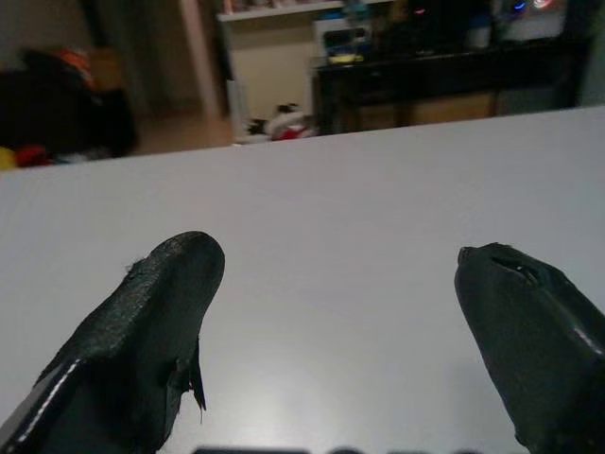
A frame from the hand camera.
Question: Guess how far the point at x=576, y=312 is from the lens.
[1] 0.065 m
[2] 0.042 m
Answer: 1

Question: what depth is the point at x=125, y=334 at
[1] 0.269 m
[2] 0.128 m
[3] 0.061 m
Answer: 3

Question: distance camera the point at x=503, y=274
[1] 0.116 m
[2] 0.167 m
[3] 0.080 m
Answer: 3

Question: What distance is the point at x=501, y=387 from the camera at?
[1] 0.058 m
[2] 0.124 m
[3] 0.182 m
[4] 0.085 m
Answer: 4

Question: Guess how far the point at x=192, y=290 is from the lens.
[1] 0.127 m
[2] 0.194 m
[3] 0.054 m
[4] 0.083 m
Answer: 4

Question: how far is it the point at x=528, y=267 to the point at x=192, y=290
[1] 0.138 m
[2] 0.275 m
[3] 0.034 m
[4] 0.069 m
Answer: 4

